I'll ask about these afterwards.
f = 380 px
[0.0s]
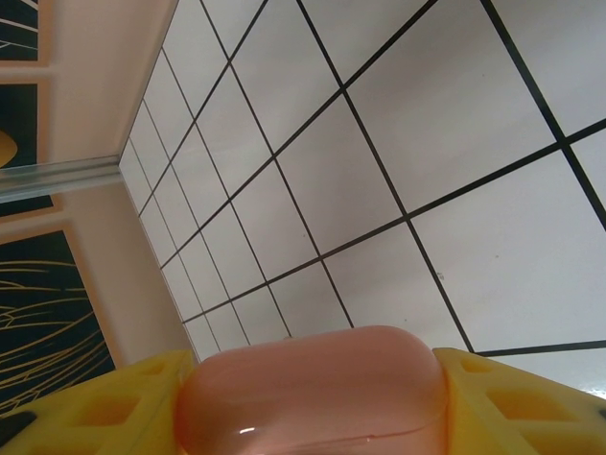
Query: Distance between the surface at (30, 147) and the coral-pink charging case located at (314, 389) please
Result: About 67.7 centimeters, straight-line.
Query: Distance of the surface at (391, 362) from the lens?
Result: Roughly 7.5 centimeters.
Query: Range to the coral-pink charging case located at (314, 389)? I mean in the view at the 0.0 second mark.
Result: It's 7.3 centimeters away.
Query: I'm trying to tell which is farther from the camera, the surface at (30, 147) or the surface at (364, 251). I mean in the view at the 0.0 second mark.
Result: Probably the surface at (30, 147).
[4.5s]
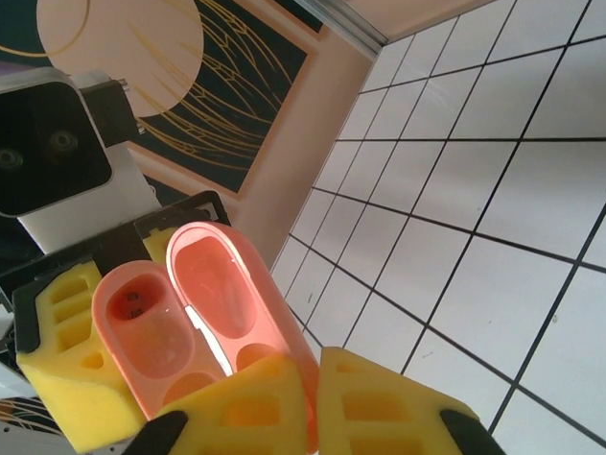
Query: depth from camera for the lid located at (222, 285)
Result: Somewhere near 9.3 centimeters.
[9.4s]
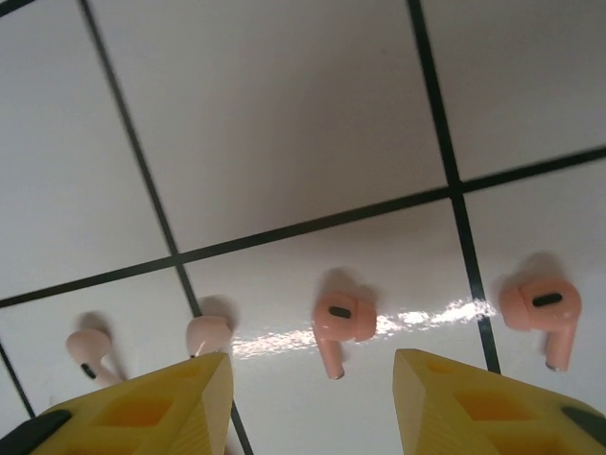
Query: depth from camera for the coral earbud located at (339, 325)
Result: I'd say 12.2 centimeters.
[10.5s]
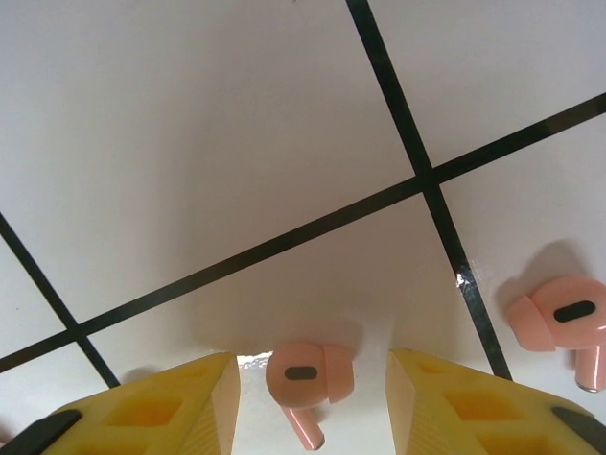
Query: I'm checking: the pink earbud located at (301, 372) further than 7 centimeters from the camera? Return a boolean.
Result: True
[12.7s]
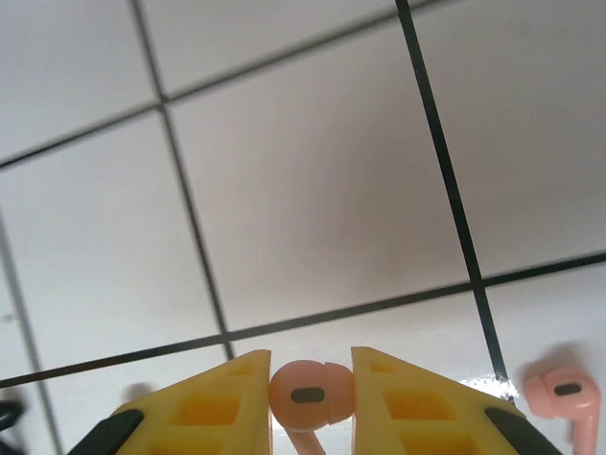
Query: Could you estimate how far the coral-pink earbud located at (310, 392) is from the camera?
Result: About 8.8 centimeters.
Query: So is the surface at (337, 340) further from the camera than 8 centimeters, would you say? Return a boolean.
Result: True
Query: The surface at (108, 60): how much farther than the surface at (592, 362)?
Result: Approximately 3.3 centimeters.
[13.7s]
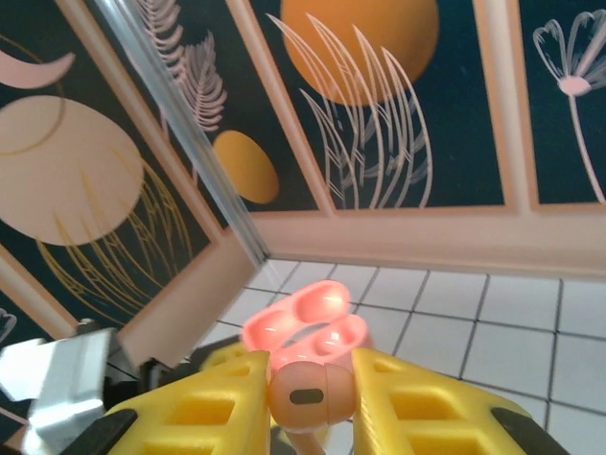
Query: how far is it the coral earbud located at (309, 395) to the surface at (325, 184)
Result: Straight line: 66.3 centimeters.
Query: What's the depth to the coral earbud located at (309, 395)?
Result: I'd say 8.2 centimeters.
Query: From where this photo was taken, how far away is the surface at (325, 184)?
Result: About 73.3 centimeters.
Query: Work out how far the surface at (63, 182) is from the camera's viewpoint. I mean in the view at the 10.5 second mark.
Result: Close to 9.1 centimeters.
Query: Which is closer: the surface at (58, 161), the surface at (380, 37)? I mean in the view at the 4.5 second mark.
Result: I'd say the surface at (58, 161).
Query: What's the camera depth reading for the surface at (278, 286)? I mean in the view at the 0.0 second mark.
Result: Around 39.5 centimeters.
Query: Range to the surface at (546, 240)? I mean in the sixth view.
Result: 56.6 centimeters.
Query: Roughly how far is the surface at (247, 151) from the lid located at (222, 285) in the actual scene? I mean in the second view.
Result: About 67.7 centimeters apart.
